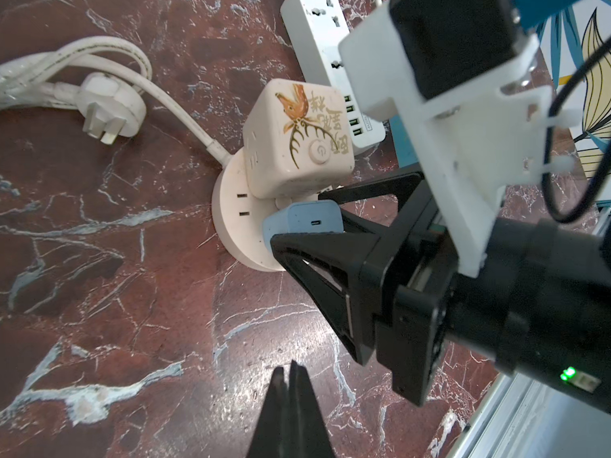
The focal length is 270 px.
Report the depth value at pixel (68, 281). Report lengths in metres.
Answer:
The camera's distance to pixel (68, 281) comes out to 0.162 metres.
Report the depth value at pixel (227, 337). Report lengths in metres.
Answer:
The camera's distance to pixel (227, 337) comes out to 0.207 metres.
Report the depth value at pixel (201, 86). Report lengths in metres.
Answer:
The camera's distance to pixel (201, 86) comes out to 0.220 metres.
